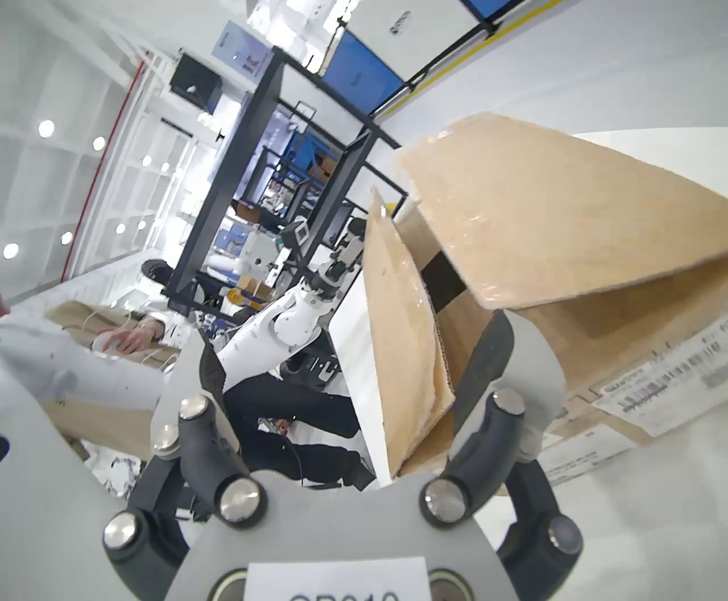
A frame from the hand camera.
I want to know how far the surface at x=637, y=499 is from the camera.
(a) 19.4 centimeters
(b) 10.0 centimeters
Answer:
(a)
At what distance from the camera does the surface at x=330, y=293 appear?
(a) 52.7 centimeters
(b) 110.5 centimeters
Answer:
(a)
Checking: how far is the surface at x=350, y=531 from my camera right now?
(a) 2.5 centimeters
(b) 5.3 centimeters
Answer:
(b)
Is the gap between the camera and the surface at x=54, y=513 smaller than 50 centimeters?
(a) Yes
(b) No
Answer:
(a)
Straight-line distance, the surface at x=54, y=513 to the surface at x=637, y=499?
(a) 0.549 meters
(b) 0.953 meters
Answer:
(a)
